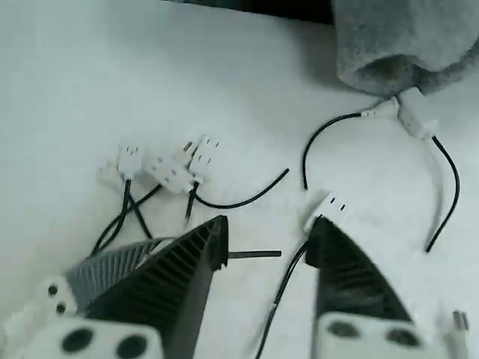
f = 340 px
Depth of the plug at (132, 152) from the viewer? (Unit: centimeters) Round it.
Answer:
Approx. 44 centimeters.
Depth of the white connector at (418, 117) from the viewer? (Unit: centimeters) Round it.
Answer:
Approx. 36 centimeters.
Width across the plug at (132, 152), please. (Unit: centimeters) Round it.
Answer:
Approx. 3 centimeters.
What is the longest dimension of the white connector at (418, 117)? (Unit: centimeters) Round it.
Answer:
Approx. 6 centimeters.
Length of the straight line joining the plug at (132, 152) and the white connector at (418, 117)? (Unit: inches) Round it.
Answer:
Approx. 13 inches.
